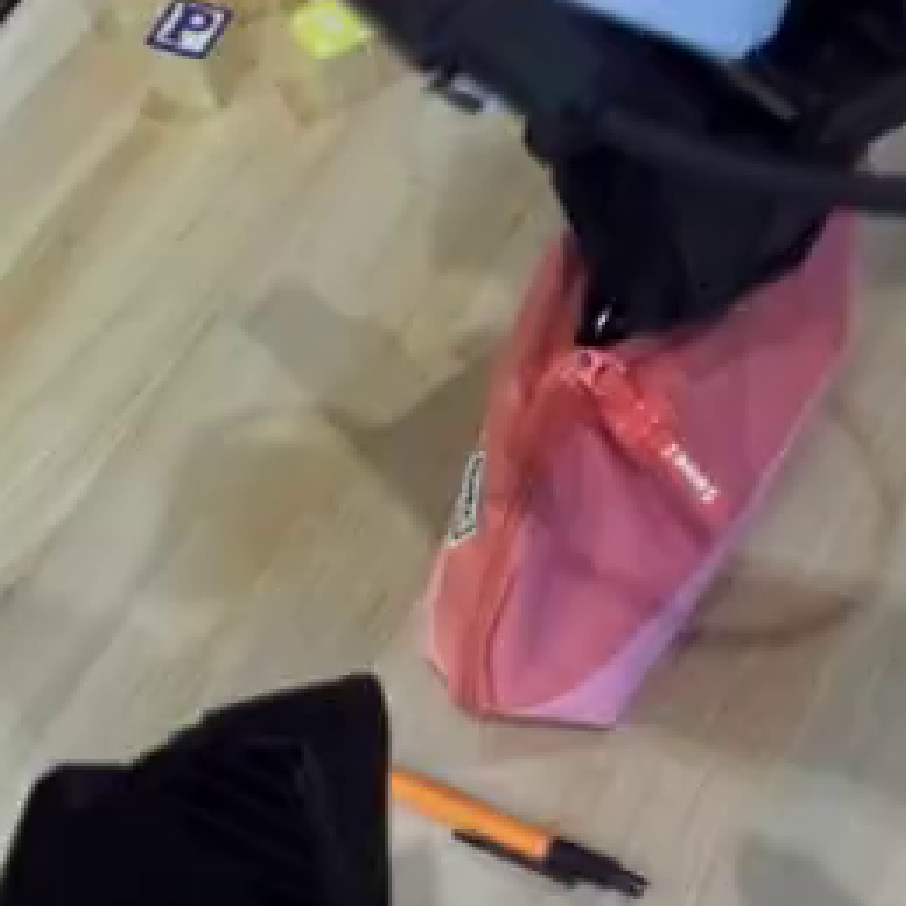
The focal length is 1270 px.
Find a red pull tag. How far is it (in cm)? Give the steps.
Position in the image: (638, 411)
Edges: (575, 353), (723, 501)
Apparent size = sqrt((723 - 575)**2 + (501 - 353)**2) = 209 px
True size ~ 6.7 cm
Depth = focal length * true size / apparent size = 1270 * 6.7 / 209 = 40.7 cm
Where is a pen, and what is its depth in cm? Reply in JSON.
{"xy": [575, 865], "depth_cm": 41.8}
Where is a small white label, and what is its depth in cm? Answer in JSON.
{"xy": [466, 529], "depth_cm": 40.6}
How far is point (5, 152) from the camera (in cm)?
56.4
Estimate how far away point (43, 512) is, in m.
0.496
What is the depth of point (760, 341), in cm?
39.7
